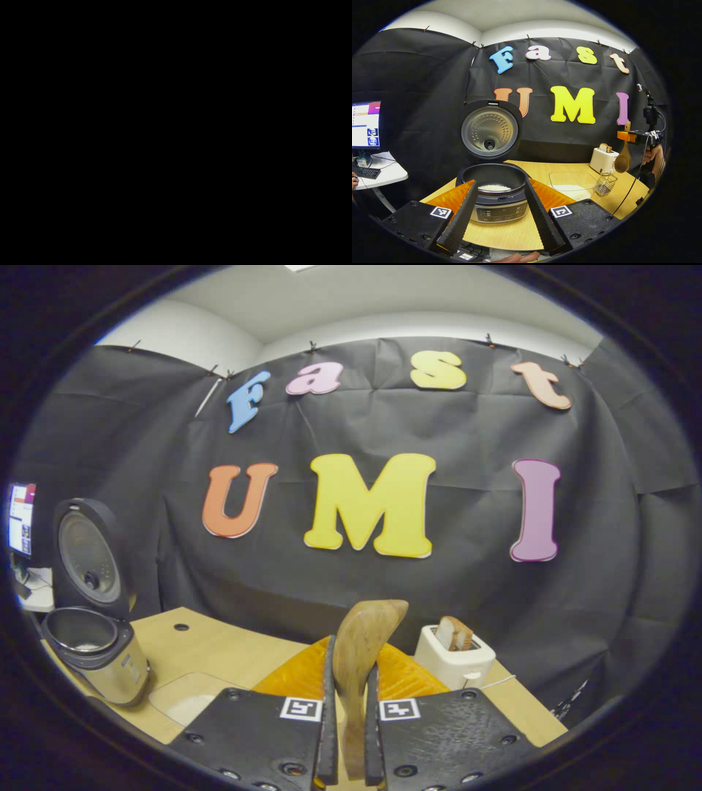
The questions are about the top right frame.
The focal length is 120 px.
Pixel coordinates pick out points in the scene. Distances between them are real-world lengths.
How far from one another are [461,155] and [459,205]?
97.6cm

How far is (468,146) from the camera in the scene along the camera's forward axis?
0.337m

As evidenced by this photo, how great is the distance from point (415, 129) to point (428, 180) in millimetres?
488

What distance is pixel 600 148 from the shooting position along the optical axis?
2.210 ft

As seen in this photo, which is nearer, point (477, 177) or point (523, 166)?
point (477, 177)

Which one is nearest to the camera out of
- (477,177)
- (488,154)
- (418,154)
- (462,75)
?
(477,177)

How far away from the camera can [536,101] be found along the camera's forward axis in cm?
82.7

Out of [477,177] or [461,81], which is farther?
[461,81]

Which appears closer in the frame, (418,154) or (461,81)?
(418,154)

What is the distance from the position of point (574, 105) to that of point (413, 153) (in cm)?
123.1

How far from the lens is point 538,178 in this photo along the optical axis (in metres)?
0.584

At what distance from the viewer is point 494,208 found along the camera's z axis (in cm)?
18.0

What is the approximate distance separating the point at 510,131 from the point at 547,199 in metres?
0.324

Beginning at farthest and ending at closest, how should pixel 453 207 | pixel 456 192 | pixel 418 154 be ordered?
pixel 418 154, pixel 456 192, pixel 453 207

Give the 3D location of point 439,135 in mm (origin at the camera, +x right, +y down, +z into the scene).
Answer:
(-665, 33, 700)

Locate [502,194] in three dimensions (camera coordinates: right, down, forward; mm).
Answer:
(-46, 154, 213)

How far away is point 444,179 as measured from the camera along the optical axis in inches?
28.41

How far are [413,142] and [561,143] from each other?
107.6 centimetres

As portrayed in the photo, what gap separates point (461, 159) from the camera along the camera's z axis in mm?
882

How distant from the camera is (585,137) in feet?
2.519

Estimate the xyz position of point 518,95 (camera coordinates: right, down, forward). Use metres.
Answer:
(-0.055, -0.315, 0.855)

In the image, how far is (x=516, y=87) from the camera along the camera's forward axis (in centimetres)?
85.7

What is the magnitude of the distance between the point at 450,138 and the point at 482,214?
0.820m
